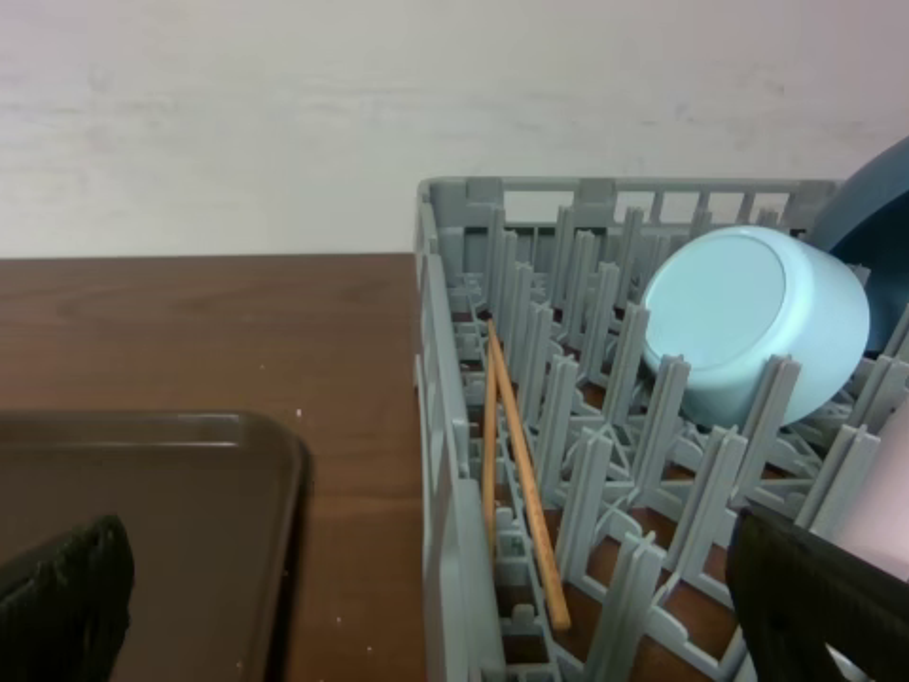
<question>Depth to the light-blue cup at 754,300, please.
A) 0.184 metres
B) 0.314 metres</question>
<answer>B</answer>
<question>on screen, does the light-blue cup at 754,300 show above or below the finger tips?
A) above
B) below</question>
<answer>A</answer>
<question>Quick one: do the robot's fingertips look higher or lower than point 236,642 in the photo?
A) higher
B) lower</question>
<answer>A</answer>
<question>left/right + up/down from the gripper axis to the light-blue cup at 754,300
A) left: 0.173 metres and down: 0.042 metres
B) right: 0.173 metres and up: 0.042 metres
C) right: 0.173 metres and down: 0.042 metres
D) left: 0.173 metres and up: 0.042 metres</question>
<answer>C</answer>
